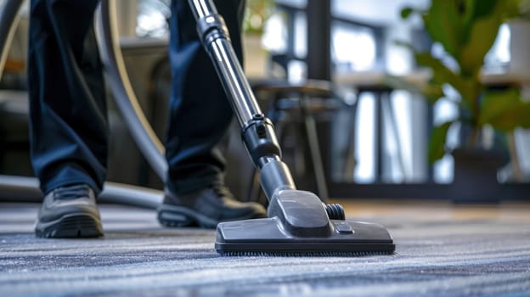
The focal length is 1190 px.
the vacuum nozzle brush estimated length (centimeters): 27
length (the black bristle strip) (centimeters): 27
farther one between the black bristle strip and the stool leg located at (314, 149): stool leg
the shoe sole located at (188, 217) range from camera (centimeters): 263
